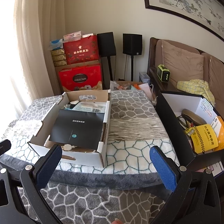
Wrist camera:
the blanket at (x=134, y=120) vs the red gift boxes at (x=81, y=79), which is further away red gift boxes
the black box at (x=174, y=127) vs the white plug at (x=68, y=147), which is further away black box
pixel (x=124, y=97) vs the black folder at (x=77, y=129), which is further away pixel (x=124, y=97)
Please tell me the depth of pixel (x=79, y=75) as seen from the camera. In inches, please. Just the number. 29.2
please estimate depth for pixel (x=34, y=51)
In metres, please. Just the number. 0.454
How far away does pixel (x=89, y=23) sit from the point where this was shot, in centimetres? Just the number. 80.8
